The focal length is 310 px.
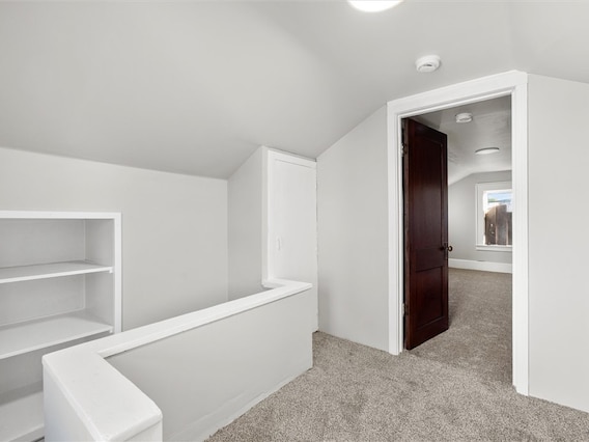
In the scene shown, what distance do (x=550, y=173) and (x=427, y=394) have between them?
164 cm

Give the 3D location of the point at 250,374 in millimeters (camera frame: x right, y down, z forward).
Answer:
(-271, 942, 1923)

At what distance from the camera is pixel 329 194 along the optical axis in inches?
123

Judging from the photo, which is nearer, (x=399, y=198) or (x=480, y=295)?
(x=399, y=198)

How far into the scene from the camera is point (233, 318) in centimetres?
181

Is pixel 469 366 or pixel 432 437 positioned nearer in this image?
pixel 432 437

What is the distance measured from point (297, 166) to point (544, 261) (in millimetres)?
2027

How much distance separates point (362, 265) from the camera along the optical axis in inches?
114

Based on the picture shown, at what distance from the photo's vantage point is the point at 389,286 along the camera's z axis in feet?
8.84

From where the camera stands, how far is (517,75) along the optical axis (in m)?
2.05

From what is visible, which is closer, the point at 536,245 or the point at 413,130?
the point at 536,245

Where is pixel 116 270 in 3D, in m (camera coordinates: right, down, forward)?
(-1.19, 0.33, 2.10)

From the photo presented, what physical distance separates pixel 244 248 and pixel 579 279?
7.83ft

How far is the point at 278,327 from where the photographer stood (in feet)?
6.98

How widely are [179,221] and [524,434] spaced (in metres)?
2.65

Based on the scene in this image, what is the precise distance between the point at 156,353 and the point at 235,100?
5.15 ft

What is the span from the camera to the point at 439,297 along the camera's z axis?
3210 millimetres

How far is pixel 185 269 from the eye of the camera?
2.63 m

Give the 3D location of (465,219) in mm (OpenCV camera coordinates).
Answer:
(3941, -37, 7142)

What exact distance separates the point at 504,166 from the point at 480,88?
4.84 m

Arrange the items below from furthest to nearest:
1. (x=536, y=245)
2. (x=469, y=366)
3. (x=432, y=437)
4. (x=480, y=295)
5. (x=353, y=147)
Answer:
1. (x=480, y=295)
2. (x=353, y=147)
3. (x=469, y=366)
4. (x=536, y=245)
5. (x=432, y=437)

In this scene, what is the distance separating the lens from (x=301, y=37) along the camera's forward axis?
5.79 ft

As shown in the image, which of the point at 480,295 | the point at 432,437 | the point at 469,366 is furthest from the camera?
the point at 480,295
